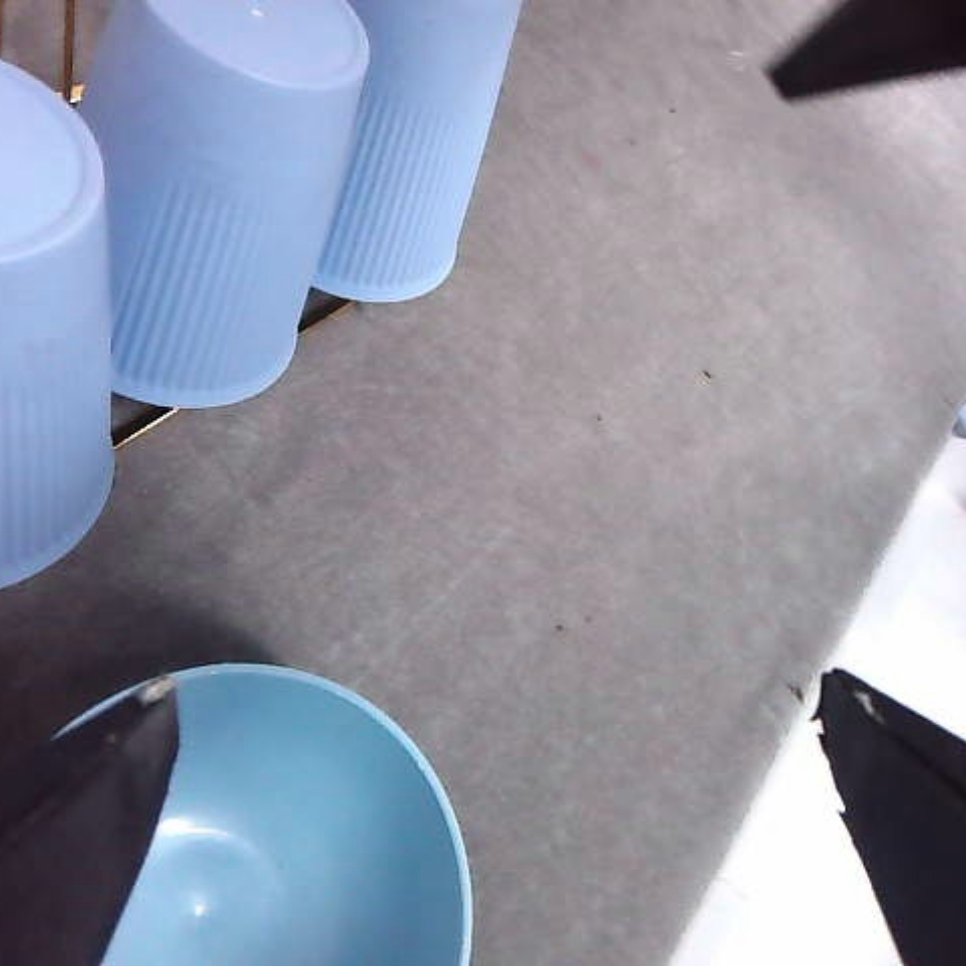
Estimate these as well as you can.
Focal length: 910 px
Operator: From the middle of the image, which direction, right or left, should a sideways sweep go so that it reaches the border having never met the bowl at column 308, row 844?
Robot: Right.
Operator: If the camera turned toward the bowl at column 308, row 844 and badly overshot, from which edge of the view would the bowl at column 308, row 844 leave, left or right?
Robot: Right.
